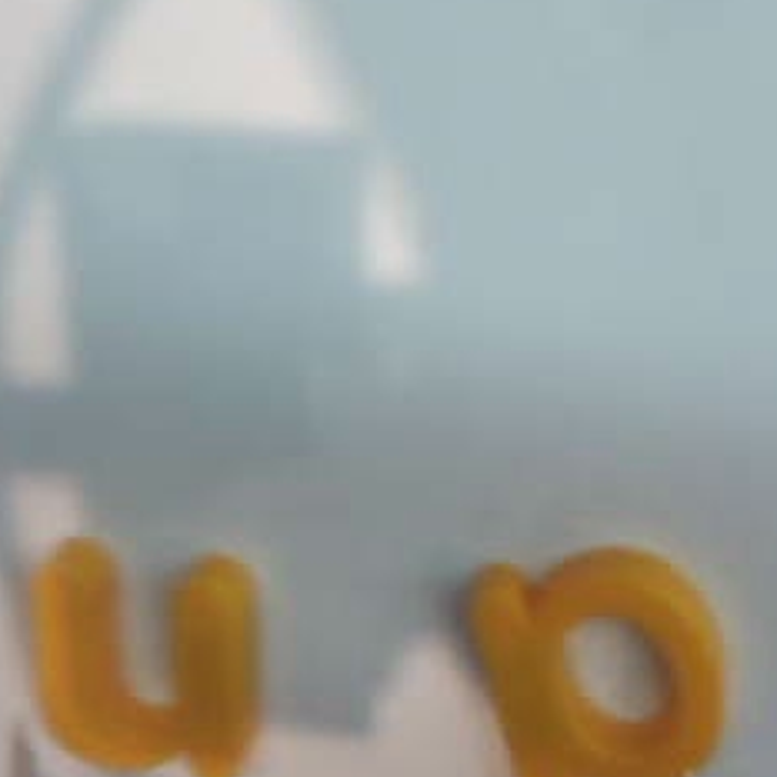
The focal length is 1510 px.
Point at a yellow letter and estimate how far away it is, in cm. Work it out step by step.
Pixel: (565, 741)
Edge pixels: (500, 730), (721, 667)
Apparent size = sqrt((721 - 500)**2 + (730 - 667)**2) = 230 px
True size ~ 2.3 cm
Depth = focal length * true size / apparent size = 1510 * 2.3 / 230 = 15.1 cm
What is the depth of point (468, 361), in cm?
14.1
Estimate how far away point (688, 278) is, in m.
0.135
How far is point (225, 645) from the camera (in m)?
0.153
